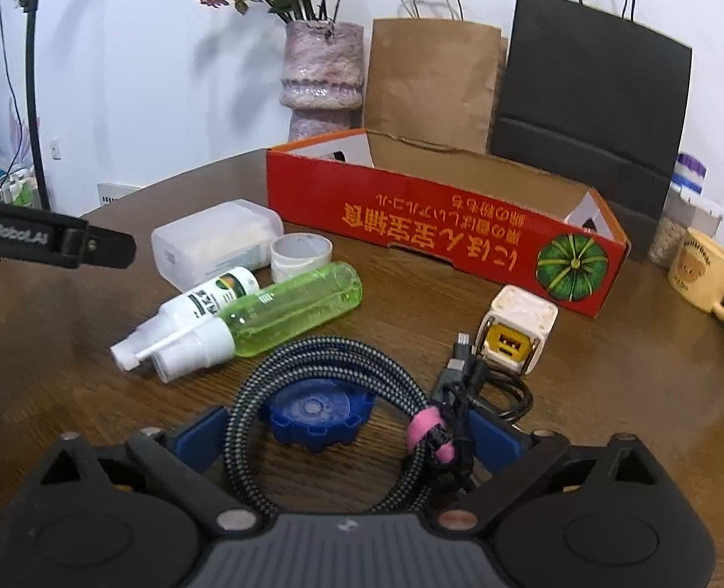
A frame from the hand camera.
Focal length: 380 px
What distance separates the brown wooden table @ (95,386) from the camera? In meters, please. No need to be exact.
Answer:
about 0.17 meters
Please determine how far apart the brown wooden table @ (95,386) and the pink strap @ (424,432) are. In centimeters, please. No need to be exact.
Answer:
about 17 centimeters
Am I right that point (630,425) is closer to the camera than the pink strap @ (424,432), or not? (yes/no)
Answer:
no
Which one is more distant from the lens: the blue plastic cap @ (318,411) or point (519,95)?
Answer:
point (519,95)
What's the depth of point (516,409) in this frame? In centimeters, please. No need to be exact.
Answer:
about 16 centimeters
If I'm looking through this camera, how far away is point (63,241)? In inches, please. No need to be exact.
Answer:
about 4 inches
